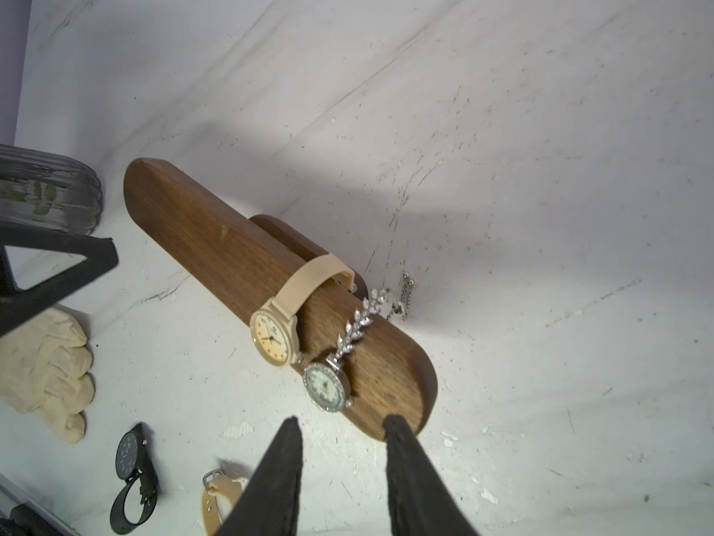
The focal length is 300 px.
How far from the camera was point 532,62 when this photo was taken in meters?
0.21

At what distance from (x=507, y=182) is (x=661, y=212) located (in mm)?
81

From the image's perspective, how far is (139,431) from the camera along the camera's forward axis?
306 millimetres

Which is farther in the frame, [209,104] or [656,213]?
[209,104]

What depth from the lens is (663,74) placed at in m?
0.18

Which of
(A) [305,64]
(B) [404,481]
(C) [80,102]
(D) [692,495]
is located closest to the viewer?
(B) [404,481]

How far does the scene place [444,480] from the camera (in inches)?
8.32

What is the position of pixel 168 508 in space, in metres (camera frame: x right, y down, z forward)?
(-0.187, 0.221, 0.292)

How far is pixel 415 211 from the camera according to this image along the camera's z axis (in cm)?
22.8

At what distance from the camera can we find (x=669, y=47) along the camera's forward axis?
0.18 meters

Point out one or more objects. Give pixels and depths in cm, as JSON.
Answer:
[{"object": "silver jewelled watch", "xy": [325, 387], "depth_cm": 15.2}, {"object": "beige-strapped watch", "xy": [274, 338], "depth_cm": 15.9}]

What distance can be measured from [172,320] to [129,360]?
0.08m

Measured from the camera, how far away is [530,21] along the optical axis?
0.685ft

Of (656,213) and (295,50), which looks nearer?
(656,213)

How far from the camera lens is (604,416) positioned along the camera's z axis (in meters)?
0.18

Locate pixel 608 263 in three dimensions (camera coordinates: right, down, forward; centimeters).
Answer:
(15.0, -0.3, 18.9)

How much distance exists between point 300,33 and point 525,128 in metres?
0.21

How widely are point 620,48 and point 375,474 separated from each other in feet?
1.01
